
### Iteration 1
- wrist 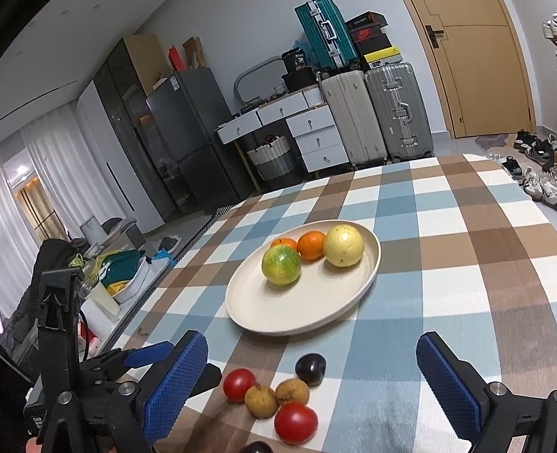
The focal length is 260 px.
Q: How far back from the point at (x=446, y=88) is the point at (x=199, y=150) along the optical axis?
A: around 69cm
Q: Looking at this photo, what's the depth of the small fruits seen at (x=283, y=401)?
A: around 17cm

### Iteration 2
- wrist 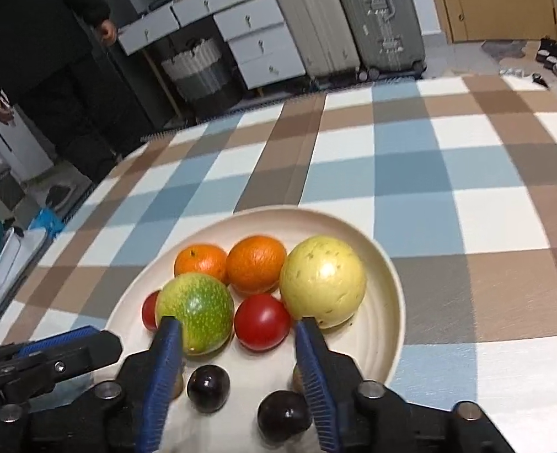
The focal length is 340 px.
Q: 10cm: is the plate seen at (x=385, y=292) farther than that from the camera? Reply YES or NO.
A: YES
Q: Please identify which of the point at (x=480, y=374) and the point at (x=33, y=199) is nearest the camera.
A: the point at (x=480, y=374)
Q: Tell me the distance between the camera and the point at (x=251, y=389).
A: around 19cm
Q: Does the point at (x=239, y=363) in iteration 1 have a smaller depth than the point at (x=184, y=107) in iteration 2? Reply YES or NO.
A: YES
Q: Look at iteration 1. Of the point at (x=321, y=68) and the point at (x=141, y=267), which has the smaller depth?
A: the point at (x=141, y=267)
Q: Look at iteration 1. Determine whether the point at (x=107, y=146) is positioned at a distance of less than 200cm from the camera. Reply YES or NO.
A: NO
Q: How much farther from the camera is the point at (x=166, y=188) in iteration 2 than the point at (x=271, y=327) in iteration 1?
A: 16cm
